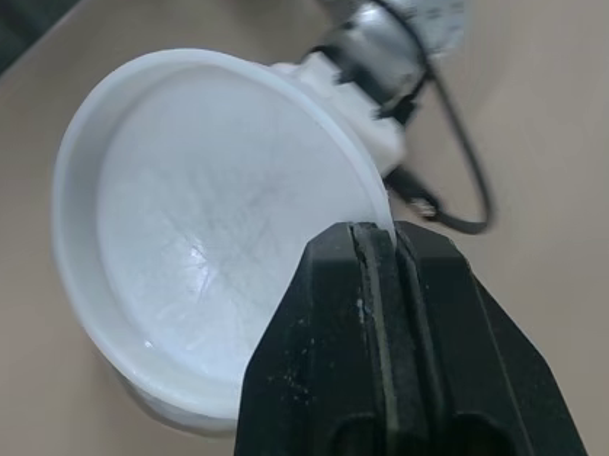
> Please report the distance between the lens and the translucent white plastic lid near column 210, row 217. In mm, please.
119 mm
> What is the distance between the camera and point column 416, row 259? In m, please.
0.075 m
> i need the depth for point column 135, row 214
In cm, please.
12.4 cm
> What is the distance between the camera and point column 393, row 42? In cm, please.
24.9 cm
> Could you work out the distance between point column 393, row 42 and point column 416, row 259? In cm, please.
19.7 cm
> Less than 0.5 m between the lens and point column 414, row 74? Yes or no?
yes
